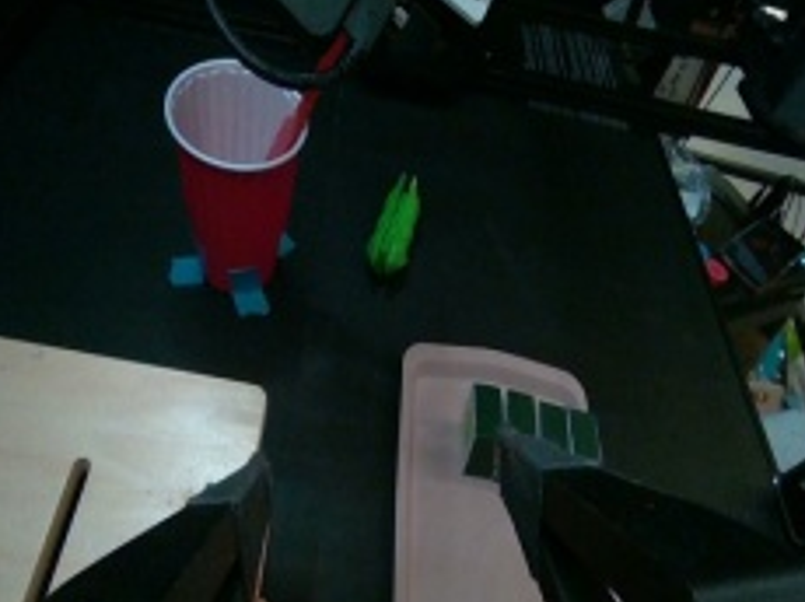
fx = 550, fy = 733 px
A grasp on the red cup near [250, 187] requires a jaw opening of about 8.2 centimetres.
